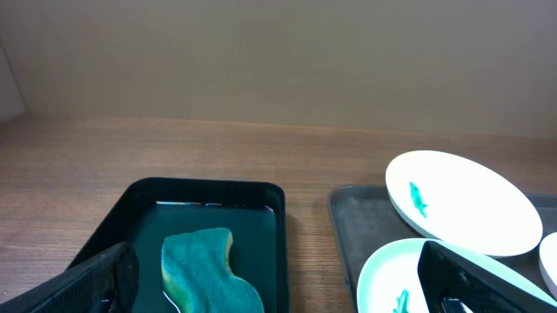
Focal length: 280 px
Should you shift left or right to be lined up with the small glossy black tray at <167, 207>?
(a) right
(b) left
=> (b) left
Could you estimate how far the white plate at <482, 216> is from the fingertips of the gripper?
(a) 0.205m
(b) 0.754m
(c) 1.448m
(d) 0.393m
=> (d) 0.393m
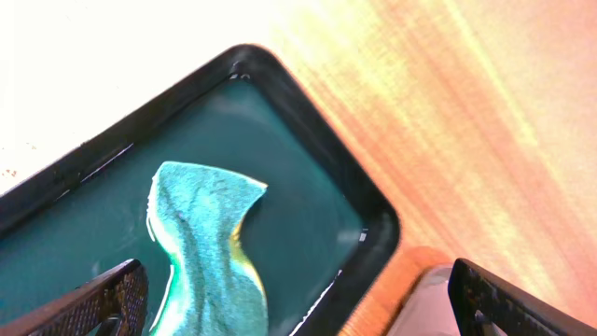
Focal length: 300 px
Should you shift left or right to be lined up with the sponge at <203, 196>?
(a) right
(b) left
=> (b) left
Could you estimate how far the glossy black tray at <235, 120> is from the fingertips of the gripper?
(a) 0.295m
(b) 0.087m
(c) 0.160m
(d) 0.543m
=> (c) 0.160m
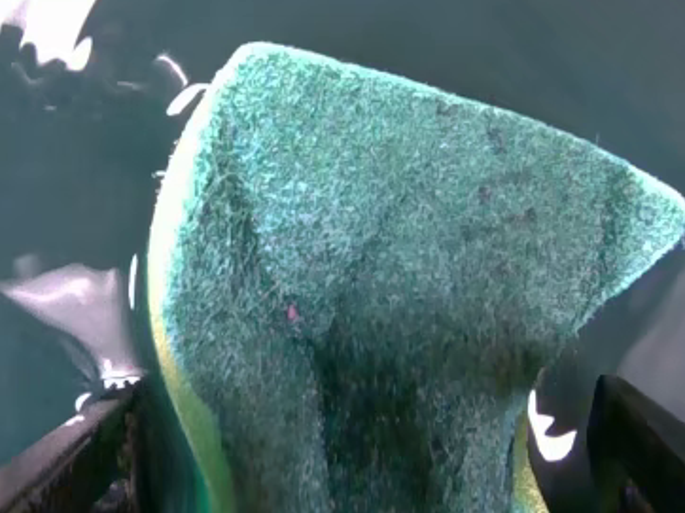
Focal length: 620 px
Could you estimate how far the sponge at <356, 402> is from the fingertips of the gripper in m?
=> 0.016m
